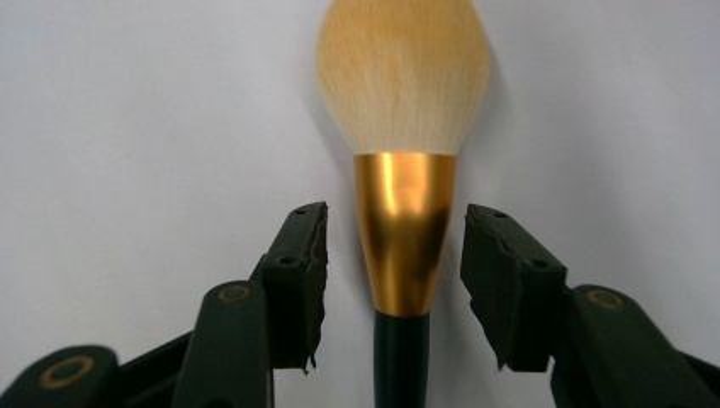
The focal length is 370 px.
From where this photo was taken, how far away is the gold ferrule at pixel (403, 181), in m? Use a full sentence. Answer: In this image, the depth of the gold ferrule at pixel (403, 181) is roughly 0.083 metres.
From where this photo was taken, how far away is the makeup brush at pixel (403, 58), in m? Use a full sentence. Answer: In this image, the depth of the makeup brush at pixel (403, 58) is roughly 0.073 metres.
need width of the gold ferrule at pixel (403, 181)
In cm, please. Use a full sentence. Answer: The width of the gold ferrule at pixel (403, 181) is 2.0 centimetres.
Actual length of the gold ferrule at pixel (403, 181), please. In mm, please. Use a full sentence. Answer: In the real world, the longest dimension of the gold ferrule at pixel (403, 181) is about 39 millimetres.
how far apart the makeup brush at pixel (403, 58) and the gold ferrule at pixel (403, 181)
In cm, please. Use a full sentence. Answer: The estimated distance from the gold ferrule at pixel (403, 181) to the makeup brush at pixel (403, 58) is 2.6 centimetres.
